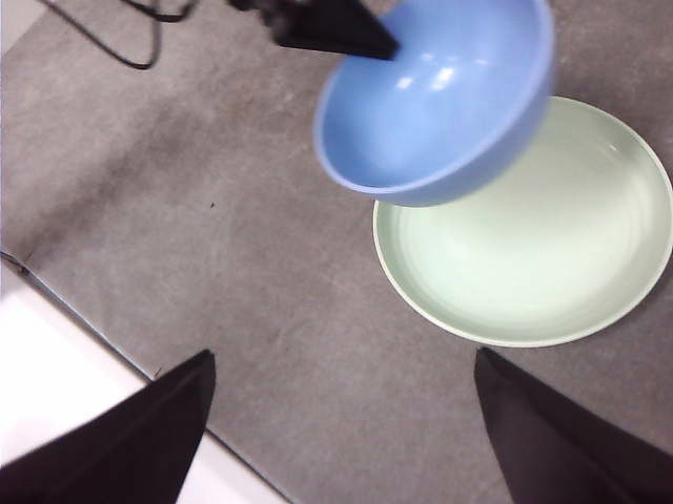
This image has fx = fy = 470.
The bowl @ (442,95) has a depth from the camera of 29 cm.
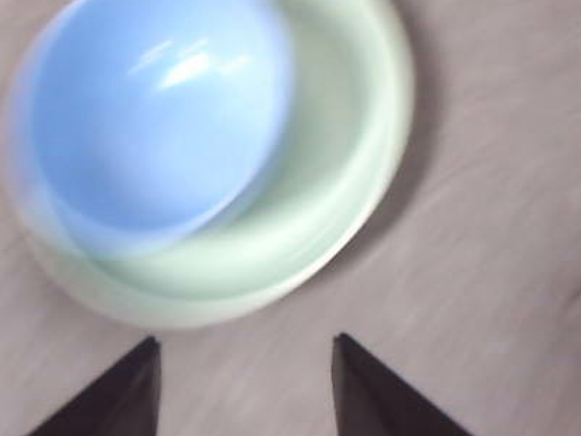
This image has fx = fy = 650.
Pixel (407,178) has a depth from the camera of 30 cm.
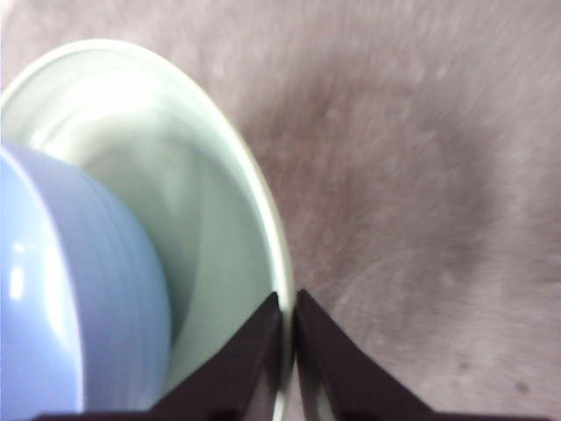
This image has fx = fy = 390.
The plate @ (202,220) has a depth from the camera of 15 cm.
